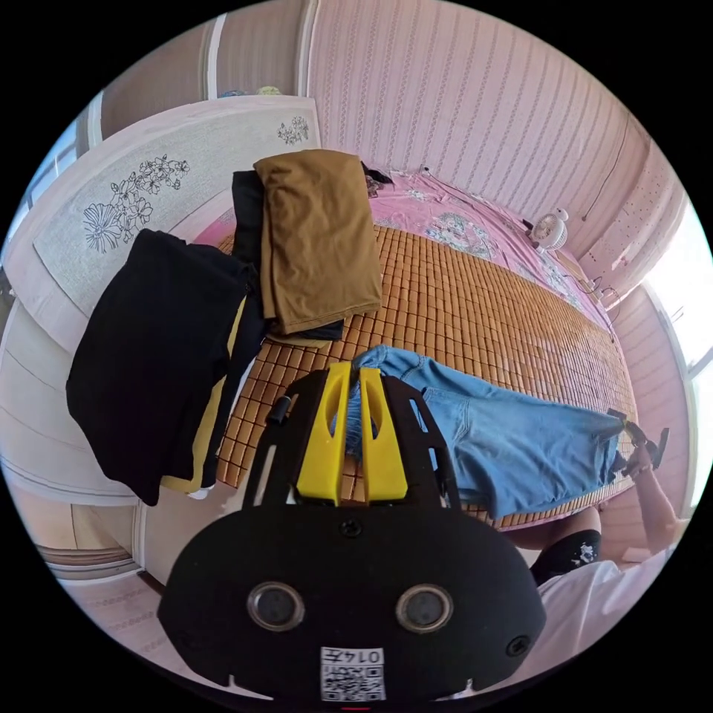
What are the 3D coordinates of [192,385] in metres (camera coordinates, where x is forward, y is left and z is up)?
(0.146, 0.144, -0.020)

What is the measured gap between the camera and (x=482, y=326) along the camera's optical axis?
44.1 centimetres

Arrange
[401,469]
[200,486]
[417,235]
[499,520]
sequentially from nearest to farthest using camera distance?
[401,469] < [200,486] < [499,520] < [417,235]

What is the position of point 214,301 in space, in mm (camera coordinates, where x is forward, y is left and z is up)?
(144, 120, 50)

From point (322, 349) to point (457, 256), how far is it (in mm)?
526

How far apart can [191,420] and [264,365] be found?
192 millimetres

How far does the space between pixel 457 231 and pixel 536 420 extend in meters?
0.71

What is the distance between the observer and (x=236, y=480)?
0.25 metres

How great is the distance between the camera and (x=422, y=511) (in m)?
0.05

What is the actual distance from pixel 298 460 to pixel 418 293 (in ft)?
1.51

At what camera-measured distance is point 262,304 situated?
25.7 centimetres

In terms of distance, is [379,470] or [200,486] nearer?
[379,470]

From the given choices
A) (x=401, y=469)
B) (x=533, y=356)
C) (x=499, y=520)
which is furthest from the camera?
(x=533, y=356)

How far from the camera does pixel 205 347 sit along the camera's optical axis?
0.15 metres

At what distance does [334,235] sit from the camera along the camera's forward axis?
0.934ft

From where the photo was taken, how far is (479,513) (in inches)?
10.15

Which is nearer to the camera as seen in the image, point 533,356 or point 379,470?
point 379,470

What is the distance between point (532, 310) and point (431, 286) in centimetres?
36.5

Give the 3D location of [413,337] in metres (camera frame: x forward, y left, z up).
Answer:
(0.397, -0.106, 0.049)

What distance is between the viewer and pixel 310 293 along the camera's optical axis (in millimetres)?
286

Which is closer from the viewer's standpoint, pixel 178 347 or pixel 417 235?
pixel 178 347

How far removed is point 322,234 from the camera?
0.28m

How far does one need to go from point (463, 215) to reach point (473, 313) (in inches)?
26.40
